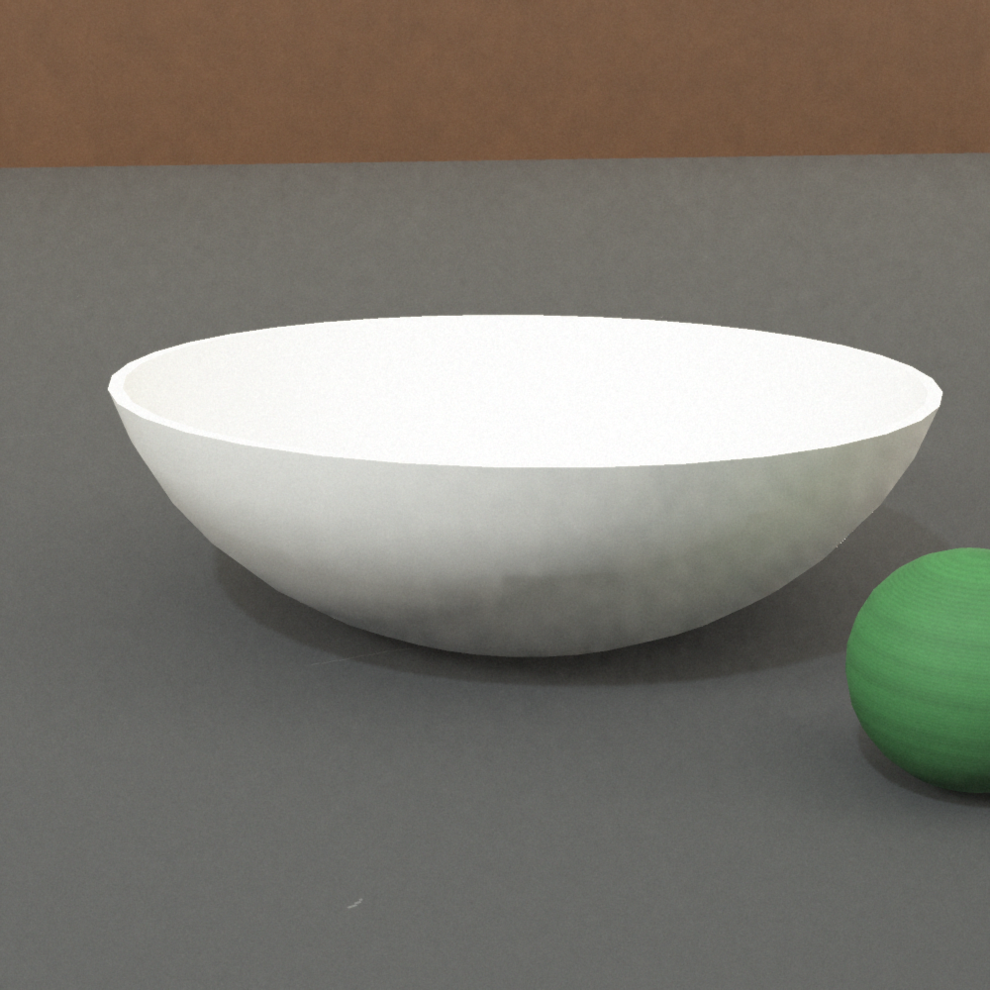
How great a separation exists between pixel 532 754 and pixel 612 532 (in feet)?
0.141

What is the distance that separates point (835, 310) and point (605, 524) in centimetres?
62.3

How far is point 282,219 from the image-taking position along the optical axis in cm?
147.2

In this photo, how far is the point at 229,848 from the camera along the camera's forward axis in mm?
226

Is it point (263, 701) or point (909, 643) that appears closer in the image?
point (909, 643)

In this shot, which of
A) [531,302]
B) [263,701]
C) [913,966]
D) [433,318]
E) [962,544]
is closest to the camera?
[913,966]

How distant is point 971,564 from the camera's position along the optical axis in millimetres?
237

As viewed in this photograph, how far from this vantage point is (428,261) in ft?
3.547

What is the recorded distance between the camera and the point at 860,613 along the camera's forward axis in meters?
0.248

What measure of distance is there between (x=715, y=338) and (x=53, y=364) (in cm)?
35.4

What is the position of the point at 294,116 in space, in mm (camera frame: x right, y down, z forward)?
(-395, -745, 2857)

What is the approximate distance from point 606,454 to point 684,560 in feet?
0.463

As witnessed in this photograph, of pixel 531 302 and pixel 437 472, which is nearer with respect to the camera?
pixel 437 472

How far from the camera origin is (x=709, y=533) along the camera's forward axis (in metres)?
0.259

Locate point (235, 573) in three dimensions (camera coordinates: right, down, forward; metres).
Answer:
(-0.064, 0.019, 0.359)

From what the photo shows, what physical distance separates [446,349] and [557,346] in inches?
1.25

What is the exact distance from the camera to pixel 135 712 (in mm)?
277

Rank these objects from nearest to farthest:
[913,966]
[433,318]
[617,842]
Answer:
[913,966]
[617,842]
[433,318]

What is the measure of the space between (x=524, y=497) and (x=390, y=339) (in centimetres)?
17.2

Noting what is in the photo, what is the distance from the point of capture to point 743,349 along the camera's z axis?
0.393 metres

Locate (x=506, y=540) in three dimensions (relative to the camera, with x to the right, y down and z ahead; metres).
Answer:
(0.002, 0.008, 0.252)

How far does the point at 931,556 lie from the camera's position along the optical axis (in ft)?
0.802
